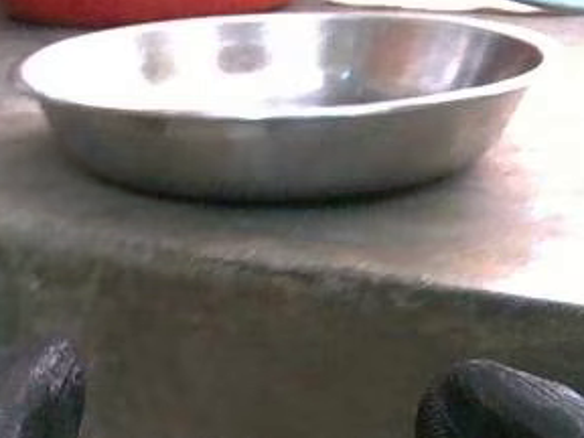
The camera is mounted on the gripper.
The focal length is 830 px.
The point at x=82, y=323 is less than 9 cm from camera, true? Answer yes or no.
no
